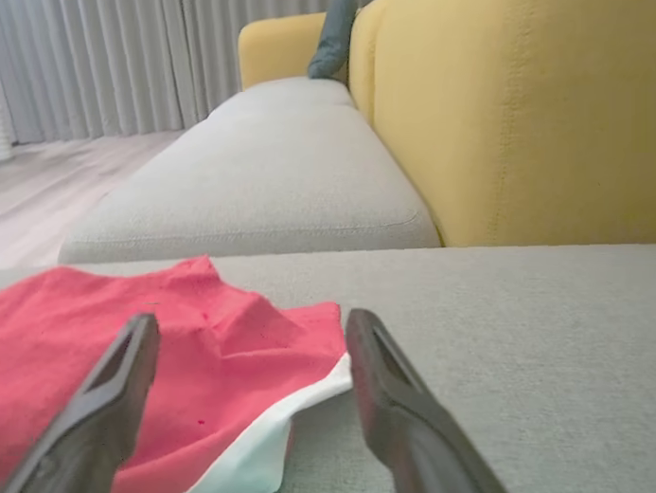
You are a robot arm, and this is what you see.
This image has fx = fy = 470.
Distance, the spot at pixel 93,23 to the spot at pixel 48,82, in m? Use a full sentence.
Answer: The distance of the spot at pixel 93,23 from the spot at pixel 48,82 is about 0.615 m.
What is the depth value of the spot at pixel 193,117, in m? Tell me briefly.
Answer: The spot at pixel 193,117 sits 3.756 m from the camera.
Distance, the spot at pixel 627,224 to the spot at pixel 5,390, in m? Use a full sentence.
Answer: The spot at pixel 627,224 and the spot at pixel 5,390 are 0.614 m apart.
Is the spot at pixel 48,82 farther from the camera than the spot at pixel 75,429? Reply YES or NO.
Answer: YES
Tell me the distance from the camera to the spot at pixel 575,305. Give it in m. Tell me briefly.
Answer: The depth of the spot at pixel 575,305 is 0.343 m.
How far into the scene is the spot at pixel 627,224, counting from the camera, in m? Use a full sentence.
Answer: Along the camera's viewing axis, the spot at pixel 627,224 is 0.572 m out.
